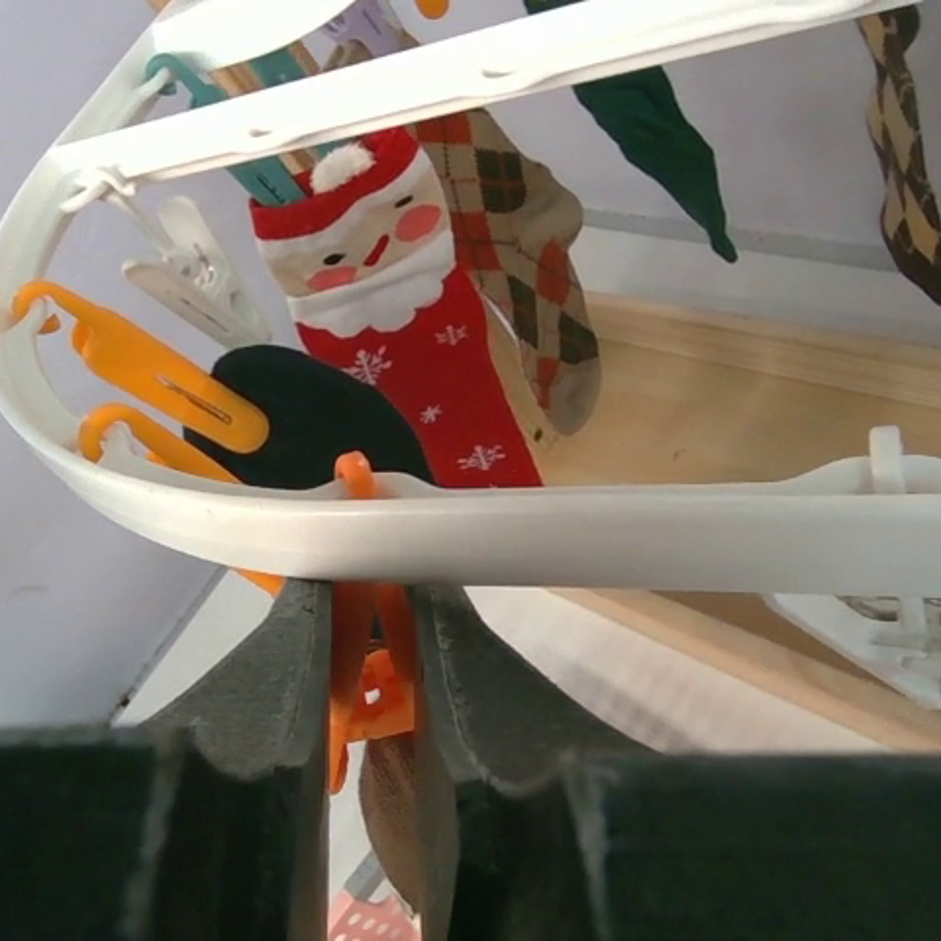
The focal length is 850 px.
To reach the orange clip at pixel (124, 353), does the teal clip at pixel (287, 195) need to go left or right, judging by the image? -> left
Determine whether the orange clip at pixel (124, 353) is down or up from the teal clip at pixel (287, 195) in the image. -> down
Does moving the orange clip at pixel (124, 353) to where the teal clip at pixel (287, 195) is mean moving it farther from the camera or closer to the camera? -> farther
